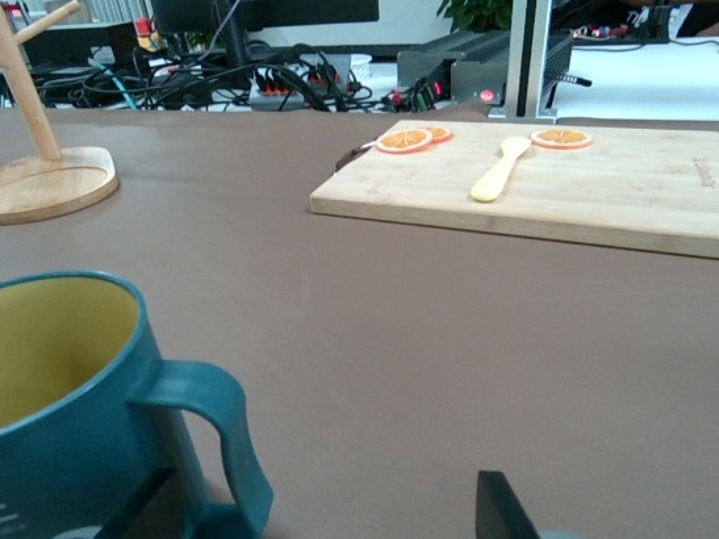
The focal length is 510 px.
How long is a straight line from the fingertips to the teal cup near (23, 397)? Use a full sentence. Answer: From the fingertips, the distance to the teal cup near (23, 397) comes to 0.121 meters.
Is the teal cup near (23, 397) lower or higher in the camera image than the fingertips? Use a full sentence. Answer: The teal cup near (23, 397) is higher in the camera image.
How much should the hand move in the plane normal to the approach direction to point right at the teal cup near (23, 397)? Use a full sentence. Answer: The in-plane displacement from the gripper axis to the teal cup near (23, 397) amounts to 0.115 meters to the left and 0.027 meters up.
